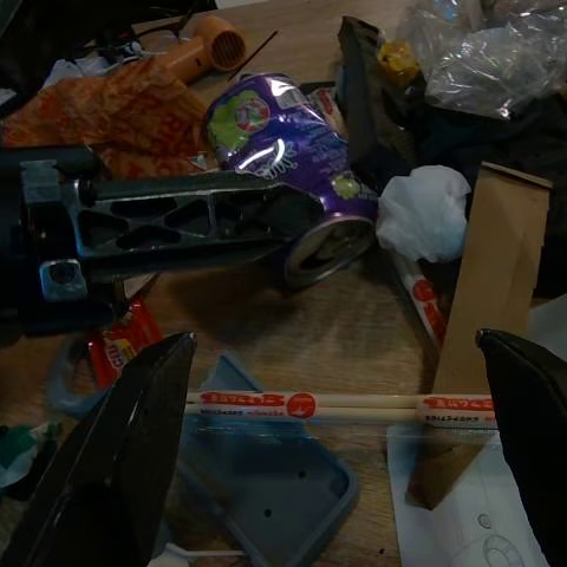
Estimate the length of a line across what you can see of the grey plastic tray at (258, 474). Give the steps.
Real span ≈ 6.3 cm
Opposite edges: (198, 415), (326, 541)
Span in the image = √((326 − 198)² + (541 − 415)²) = 180 px
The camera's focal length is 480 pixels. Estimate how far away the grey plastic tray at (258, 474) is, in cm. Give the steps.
Depth = focal length × real span ÷ span in the image = 480 × 6.3 ÷ 180 = 16.8 cm
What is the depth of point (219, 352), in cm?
22.6
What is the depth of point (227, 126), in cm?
25.3
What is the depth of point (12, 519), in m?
0.191
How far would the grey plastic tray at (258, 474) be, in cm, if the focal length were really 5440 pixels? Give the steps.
Depth = focal length × real span ÷ span in the image = 5440 × 6.3 ÷ 180 = 190.4 cm
